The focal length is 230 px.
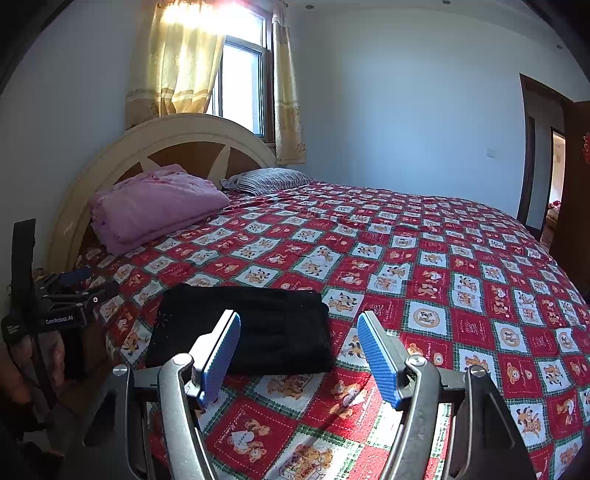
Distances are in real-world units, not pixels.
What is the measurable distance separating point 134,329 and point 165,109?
1228mm

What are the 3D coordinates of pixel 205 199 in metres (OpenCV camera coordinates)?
(-0.389, -0.228, 0.879)

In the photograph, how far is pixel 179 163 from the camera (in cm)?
111.7

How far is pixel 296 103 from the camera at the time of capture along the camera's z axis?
1715 millimetres

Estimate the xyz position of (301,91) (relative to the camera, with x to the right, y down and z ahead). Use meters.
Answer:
(0.043, -1.881, 2.131)

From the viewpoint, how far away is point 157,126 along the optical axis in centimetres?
90.0

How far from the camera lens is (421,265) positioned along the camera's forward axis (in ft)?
1.704

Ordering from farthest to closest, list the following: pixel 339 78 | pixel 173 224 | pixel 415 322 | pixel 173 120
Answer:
pixel 339 78 > pixel 173 120 > pixel 173 224 > pixel 415 322

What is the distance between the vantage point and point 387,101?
1.810 m

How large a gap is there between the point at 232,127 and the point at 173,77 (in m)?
0.583

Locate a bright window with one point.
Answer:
[243,81]

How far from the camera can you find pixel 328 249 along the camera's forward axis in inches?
24.43

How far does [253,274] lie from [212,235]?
329 millimetres

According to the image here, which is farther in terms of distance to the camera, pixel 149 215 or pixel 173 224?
pixel 173 224

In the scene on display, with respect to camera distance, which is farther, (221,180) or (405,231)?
(221,180)

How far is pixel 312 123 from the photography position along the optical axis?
227.9 cm

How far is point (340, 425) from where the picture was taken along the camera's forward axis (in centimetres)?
20.5

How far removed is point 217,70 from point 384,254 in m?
1.537
